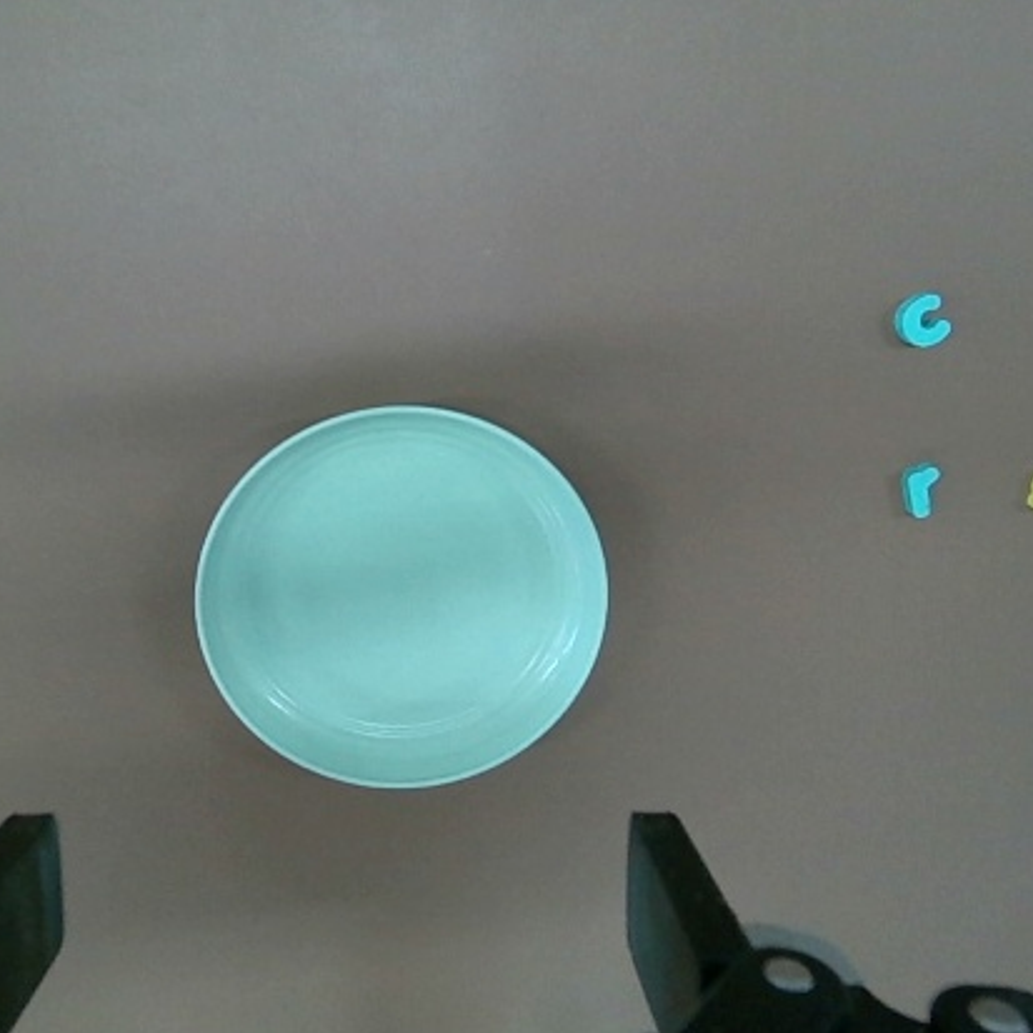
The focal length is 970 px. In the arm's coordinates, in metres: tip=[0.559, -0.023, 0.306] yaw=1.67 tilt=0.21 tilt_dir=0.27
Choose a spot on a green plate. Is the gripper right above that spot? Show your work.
Green plate: at (403, 581)
Going straight down, the gripper lands at: (360, 418)
Offset right in the picture ≈ 0.018 m
Offset up in the picture ≈ -0.087 m
Picture right, in the arm's axes = (cos(yaw), sin(yaw)) = (cos(1.67), sin(1.67)) = (-0.099, 0.995)
Picture up, in the arm's axes = (-sin(yaw), cos(yaw)) = (-0.995, -0.099)
Move = offset right × picture right + offset up × picture up = 0.018 × (-0.099, 0.995) + (-0.087) × (-0.995, -0.099) = (0.085, 0.027) m
New position = tip + move = (0.559, -0.023) + (0.085, 0.027) = (0.644, 0.004) m
Distance to move = √(0.085² + 0.027²) = 0.089 m
Lined up (within 0.02 m)? 0.089 ≥ 0.02, so no
